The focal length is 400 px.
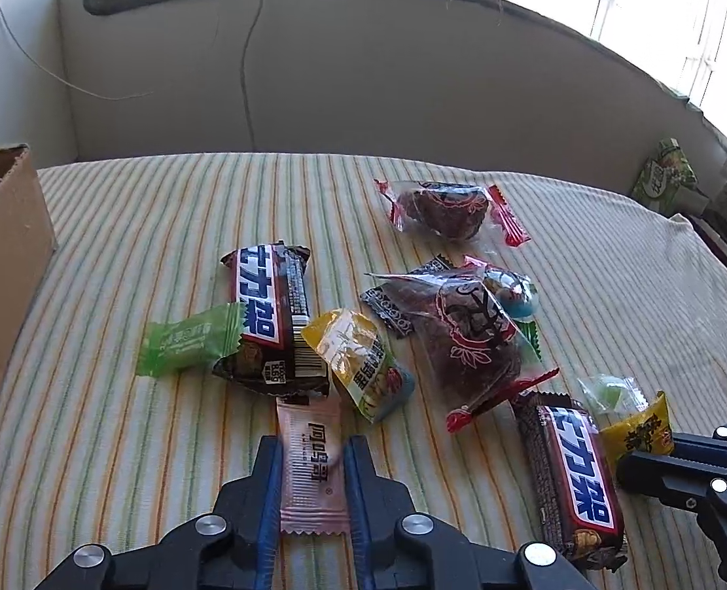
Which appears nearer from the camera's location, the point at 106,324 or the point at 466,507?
the point at 466,507

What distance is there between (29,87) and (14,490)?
1.768ft

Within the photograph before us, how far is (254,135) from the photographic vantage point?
585mm

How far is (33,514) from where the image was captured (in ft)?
0.266

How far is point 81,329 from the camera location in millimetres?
140

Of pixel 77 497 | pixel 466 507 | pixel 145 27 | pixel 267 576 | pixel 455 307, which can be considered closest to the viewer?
pixel 267 576

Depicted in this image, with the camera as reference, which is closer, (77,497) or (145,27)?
(77,497)

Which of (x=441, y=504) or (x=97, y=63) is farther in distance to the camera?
(x=97, y=63)

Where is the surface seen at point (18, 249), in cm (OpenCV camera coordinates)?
(-14.9, -2.6, 12.8)

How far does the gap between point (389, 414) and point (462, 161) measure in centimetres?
64.7

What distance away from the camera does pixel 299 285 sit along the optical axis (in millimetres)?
158

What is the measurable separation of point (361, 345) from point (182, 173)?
7.31 inches

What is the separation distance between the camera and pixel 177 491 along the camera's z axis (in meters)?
0.103

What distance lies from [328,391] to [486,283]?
9.4 centimetres

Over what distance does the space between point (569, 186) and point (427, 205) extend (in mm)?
230

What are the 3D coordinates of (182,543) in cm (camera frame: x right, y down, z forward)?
(-3.5, 4.9, 6.3)

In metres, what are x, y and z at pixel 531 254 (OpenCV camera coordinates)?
(0.109, -0.028, 0.244)

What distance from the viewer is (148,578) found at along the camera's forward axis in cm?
5.5

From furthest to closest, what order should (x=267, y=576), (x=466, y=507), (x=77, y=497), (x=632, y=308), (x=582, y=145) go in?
1. (x=582, y=145)
2. (x=632, y=308)
3. (x=466, y=507)
4. (x=77, y=497)
5. (x=267, y=576)

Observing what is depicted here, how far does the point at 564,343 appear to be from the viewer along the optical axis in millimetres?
190

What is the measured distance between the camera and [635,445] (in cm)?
13.2

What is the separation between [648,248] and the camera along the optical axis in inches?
12.03

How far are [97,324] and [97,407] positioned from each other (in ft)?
0.140
